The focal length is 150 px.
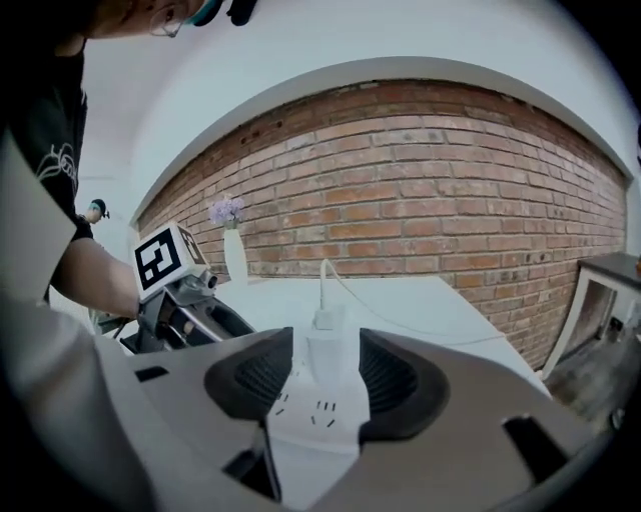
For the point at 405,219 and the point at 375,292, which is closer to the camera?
the point at 375,292

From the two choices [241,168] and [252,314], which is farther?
[241,168]

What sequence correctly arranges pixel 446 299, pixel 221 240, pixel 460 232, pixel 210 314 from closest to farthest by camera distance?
pixel 210 314 → pixel 446 299 → pixel 460 232 → pixel 221 240

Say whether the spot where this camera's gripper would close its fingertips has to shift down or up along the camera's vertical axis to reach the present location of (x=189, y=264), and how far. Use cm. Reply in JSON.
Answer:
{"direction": "up", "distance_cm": 4.4}

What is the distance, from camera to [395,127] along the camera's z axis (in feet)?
1.238

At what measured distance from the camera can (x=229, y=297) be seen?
17.38 inches

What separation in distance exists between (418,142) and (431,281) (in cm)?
43.9

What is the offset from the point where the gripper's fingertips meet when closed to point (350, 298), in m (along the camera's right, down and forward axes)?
(0.080, 0.056, 0.270)

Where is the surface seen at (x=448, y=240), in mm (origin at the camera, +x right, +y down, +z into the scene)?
(398, -49, 394)

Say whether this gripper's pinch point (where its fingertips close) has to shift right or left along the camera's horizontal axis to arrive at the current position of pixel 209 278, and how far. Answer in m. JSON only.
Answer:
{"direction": "left", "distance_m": 0.142}

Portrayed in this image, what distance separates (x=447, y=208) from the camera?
0.379 m

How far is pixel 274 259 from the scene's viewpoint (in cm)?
59.7

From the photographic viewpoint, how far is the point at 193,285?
0.144m

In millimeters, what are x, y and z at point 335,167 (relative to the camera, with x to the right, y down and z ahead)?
(45, -297, 463)

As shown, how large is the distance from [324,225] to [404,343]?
1.522 ft

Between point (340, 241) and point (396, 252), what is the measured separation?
0.186 metres

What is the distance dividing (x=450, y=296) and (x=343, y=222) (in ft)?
1.215

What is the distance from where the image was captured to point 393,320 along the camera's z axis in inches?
10.22

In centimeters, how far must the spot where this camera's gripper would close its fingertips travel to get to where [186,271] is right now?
13.8

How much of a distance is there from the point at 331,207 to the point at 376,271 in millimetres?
261

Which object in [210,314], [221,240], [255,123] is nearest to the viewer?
[210,314]

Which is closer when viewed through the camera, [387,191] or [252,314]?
[252,314]

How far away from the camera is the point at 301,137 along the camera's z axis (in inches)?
18.72

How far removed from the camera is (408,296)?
33.6 centimetres

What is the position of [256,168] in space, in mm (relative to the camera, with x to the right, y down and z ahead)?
(-270, -366, 554)

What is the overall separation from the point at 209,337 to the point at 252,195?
0.595 metres

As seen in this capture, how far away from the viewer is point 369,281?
46.5 cm
